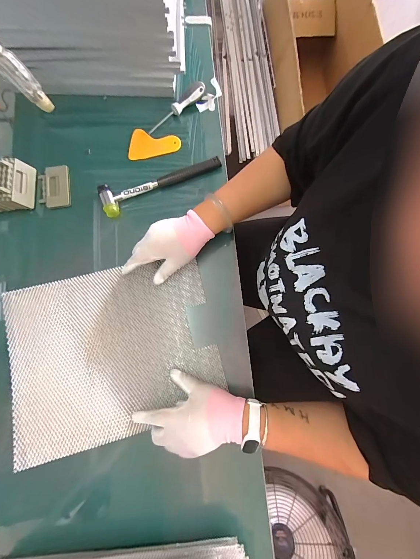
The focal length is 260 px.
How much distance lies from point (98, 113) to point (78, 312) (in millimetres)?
470

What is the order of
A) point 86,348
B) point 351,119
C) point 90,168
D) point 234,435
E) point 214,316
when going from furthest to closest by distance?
point 90,168, point 214,316, point 86,348, point 234,435, point 351,119

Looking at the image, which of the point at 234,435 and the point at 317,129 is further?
the point at 234,435

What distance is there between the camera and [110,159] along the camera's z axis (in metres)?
0.77

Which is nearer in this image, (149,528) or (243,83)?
(149,528)

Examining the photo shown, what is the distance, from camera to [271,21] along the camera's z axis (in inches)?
32.49

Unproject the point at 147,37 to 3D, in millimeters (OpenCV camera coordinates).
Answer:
(-106, -424, 442)

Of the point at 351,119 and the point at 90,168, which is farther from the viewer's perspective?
the point at 90,168

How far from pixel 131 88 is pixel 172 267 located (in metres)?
0.40

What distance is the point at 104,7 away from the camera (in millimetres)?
393

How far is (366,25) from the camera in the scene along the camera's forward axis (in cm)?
77.6

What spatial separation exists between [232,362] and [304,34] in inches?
42.18

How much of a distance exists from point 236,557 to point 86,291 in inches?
18.18

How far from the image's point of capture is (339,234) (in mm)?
261

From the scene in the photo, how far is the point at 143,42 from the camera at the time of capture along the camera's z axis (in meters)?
0.45

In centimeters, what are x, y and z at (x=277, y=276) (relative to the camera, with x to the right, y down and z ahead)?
(9.1, -0.5, 33.5)

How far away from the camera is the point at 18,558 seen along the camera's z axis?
41.6 cm

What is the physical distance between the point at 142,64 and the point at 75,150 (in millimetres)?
345

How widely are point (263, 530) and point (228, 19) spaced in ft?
4.24

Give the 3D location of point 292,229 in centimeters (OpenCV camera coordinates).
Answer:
(10.0, -6.2, 30.0)

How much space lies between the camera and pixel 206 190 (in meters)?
0.96

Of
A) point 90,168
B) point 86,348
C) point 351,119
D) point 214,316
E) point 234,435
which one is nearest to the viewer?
point 351,119

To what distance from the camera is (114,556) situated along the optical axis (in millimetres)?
400
